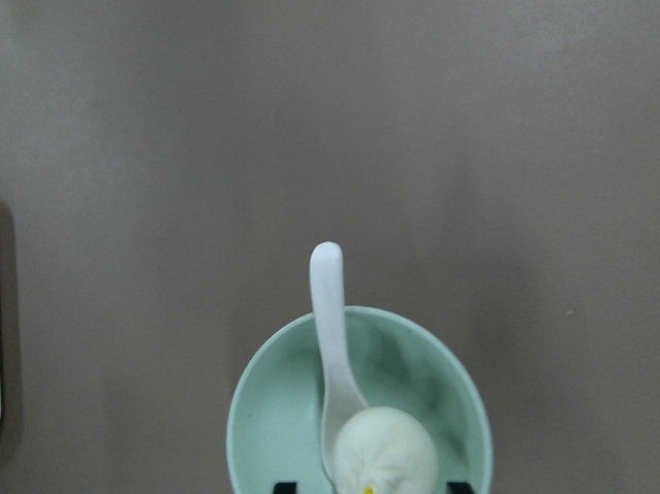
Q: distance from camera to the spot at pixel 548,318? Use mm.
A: The spot at pixel 548,318 sits about 271 mm away.
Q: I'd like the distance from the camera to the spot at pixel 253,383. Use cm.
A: Depth: 26.5 cm.
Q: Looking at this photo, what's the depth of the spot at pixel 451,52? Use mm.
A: I'd say 312 mm.
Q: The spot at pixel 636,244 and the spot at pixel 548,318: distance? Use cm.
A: Looks like 6.3 cm.
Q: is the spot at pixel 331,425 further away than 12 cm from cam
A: yes
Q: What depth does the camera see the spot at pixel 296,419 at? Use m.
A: That's 0.284 m.
